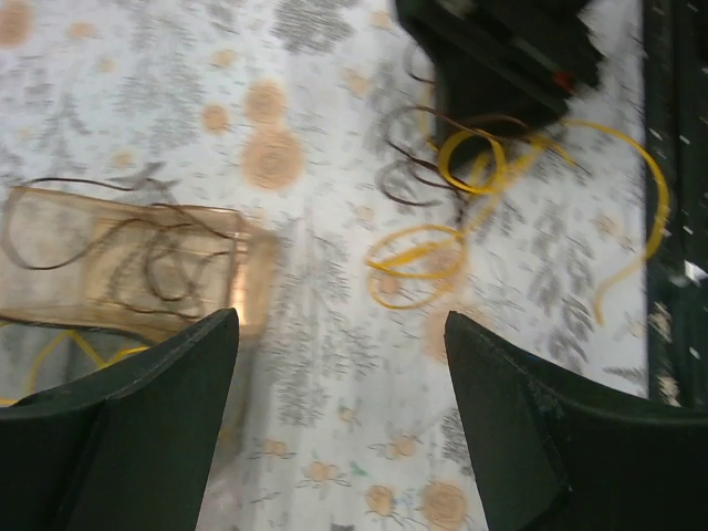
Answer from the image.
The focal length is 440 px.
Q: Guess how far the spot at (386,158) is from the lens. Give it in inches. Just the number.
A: 11
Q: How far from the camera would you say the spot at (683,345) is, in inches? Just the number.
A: 10
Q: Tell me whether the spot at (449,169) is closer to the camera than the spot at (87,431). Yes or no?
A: no
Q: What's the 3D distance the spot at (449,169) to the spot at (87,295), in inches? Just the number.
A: 11
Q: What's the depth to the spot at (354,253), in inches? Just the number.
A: 11
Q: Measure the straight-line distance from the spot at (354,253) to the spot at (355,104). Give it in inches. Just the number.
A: 4
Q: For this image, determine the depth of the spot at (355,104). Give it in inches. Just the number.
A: 12
